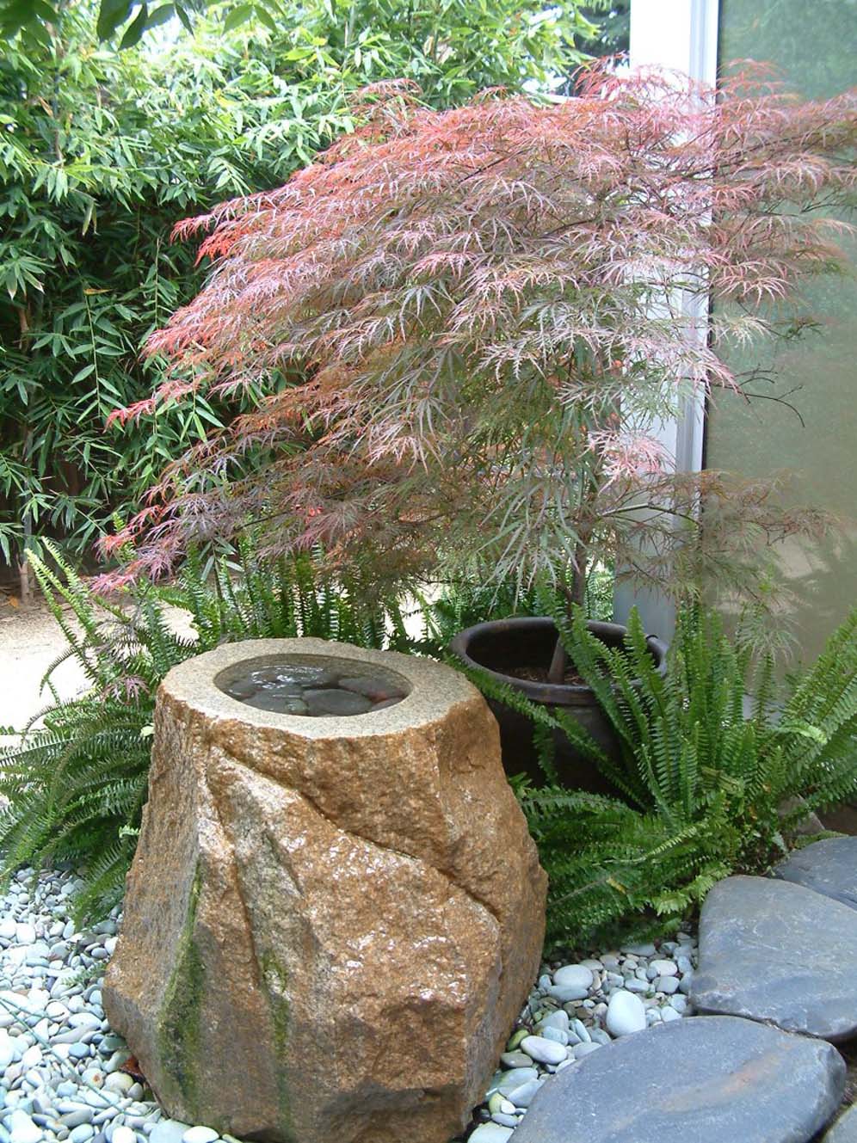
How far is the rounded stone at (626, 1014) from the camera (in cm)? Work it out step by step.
Edges: (623, 990), (623, 1036)
True size ≈ 8.7 cm
Size in pixels = 1036 − 990 = 46 px
Focal length ≈ 990 px
Depth = focal length × true size / size in pixels = 990 × 8.7 / 46 = 187.2 cm
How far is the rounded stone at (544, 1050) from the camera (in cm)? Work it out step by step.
Edges: (520, 1042), (567, 1057)
True size ≈ 8.9 cm
Size in pixels = √((567 − 520)² + (1057 − 1042)²) = 49 px
Depth = focal length × true size / size in pixels = 990 × 8.9 / 49 = 179.8 cm
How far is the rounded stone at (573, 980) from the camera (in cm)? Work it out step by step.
Edges: (552, 981), (593, 981)
True size ≈ 8.1 cm
Size in pixels = 593 − 552 = 41 px
Depth = focal length × true size / size in pixels = 990 × 8.1 / 41 = 195.6 cm
